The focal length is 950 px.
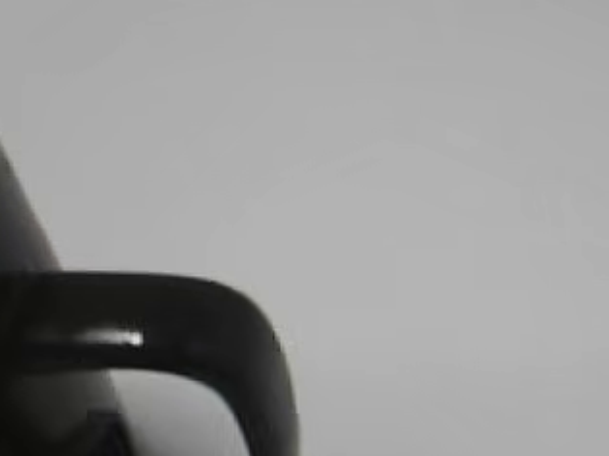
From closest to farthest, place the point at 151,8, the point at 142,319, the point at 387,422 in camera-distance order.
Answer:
the point at 142,319 → the point at 387,422 → the point at 151,8

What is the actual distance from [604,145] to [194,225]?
0.107 meters

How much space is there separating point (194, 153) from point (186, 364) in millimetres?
141

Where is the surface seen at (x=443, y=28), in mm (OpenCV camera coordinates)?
(42, -59, 284)

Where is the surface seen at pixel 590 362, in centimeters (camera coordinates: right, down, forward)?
(6.0, 2.8, 19.2)

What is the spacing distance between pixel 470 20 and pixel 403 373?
136 mm

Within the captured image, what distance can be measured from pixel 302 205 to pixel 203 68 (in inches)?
2.50

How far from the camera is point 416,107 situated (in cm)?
25.7

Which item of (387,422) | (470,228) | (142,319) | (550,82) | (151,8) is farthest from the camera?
(151,8)

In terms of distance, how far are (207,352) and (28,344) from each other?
0.020 metres

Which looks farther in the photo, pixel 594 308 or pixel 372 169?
pixel 372 169

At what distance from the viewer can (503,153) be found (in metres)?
0.242

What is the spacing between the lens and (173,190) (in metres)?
0.236

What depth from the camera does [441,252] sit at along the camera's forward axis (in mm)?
218

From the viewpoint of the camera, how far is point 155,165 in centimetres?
24.3

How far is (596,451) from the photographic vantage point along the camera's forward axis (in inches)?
6.96

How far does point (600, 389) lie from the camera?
18.7cm

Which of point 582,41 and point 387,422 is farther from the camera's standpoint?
point 582,41

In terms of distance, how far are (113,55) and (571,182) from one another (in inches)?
5.25

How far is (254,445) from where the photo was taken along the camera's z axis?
4.66 inches

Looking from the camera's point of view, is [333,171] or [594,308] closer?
[594,308]

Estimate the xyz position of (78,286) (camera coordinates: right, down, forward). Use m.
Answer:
(-0.026, 0.007, 0.114)

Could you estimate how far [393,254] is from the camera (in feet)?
0.714
